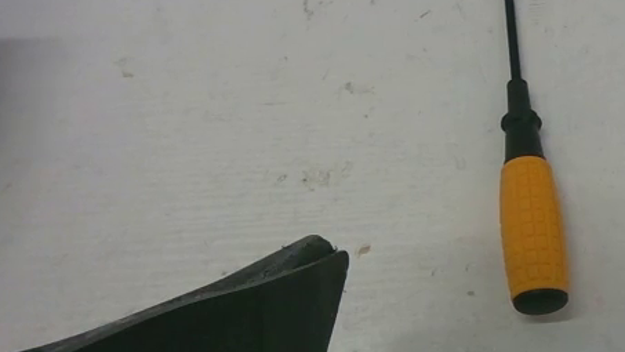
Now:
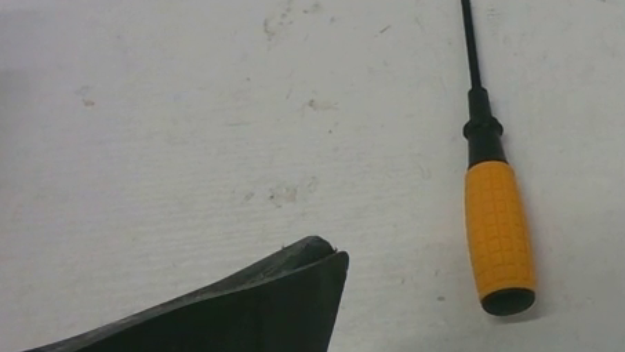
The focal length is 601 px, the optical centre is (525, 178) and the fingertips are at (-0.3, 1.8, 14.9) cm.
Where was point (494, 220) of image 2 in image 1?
[530, 217]
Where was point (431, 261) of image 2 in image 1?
[462, 254]
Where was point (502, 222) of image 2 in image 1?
[538, 220]
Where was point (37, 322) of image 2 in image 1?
[71, 292]
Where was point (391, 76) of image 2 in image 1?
[429, 63]
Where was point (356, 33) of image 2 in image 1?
[396, 17]
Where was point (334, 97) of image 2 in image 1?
[371, 81]
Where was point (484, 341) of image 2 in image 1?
[513, 340]
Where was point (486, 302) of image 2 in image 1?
[517, 301]
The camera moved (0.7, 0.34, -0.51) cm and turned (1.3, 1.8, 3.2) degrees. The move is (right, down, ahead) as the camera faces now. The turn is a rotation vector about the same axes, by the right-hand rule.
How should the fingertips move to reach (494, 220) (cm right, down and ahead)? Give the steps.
Same point in image 1: (530, 217)
Lens distortion: small
Without the rotation = (530, 217) rotated by (-1.3, -1.8, -3.2) degrees = (514, 231)
Disparity in x = 514 - 494 = 20 px
Pixels from centre = 514 - 525 = -11 px
Depth = (focal length * move right - pixels from centre * move ahead) / disparity = (601 * 0.7 - (-11) * (-0.51)) / 20 = (420.7 - 5.61) / 20 = 415.09 / 20 = 20.8 cm
Right of the camera = (x - centre x) * depth / focal length = (494 - 525) * 20.8 / 601 = -1.1 cm
Down from the camera = (y - centre y) * depth / focal length = (220 - 178) * 20.8 / 601 = 1.5 cm
From the fingertips = (right, down, depth) - fingertips = (-1.1, 1.5, 20.8) - (-0.3, 1.8, 14.9) = (-0.8, -0.3, 5.9) cm
Between the fingers? no
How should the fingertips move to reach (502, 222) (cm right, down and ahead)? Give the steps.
Same point in image 1: (538, 220)
Lens distortion: small
Without the rotation = (538, 220) rotated by (-1.3, -1.8, -3.2) degrees = (522, 233)
Disparity in x = 522 - 502 = 20 px
Pixels from centre = 522 - 525 = -3 px
Depth = (focal length * move right - pixels from centre * move ahead) / disparity = (601 * 0.7 - (-3) * (-0.51)) / 20 = (420.7 - 1.53) / 20 = 419.17 / 20 = 21.0 cm
Right of the camera = (x - centre x) * depth / focal length = (502 - 525) * 21.0 / 601 = -0.8 cm
Down from the camera = (y - centre y) * depth / focal length = (222 - 178) * 21.0 / 601 = 1.5 cm
From the fingertips = (right, down, depth) - fingertips = (-0.8, 1.5, 21.0) - (-0.3, 1.8, 14.9) = (-0.5, -0.3, 6.1) cm
Between the fingers? no
